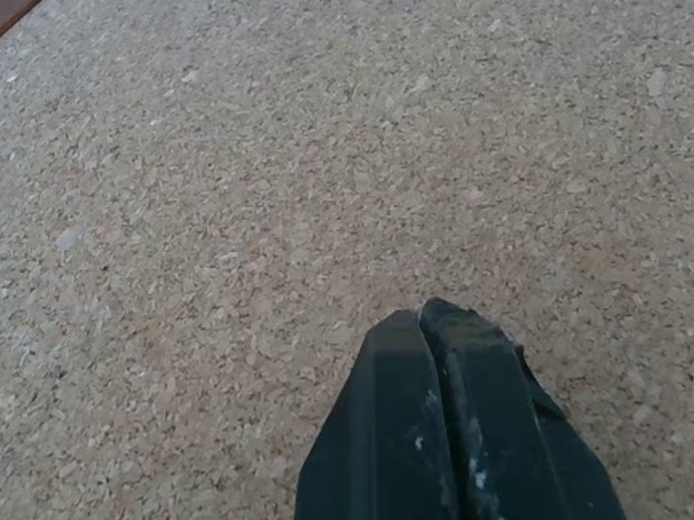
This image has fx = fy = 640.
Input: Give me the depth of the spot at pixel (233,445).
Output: 4.0 in
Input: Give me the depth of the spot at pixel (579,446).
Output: 2.7 in
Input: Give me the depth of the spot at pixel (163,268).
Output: 5.0 in
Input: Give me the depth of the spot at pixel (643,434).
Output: 3.5 in
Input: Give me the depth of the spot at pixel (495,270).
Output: 4.3 in
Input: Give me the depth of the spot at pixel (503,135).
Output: 5.0 in
